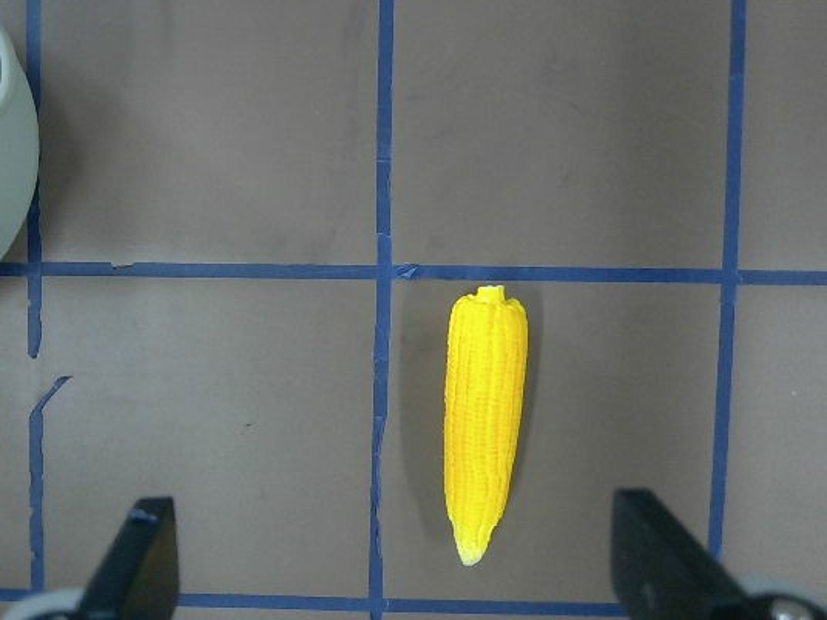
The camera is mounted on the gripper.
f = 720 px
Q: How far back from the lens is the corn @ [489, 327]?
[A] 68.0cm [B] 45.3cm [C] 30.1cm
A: B
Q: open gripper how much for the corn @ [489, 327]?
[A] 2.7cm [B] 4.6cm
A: B
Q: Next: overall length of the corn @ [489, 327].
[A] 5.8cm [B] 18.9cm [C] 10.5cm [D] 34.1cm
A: B
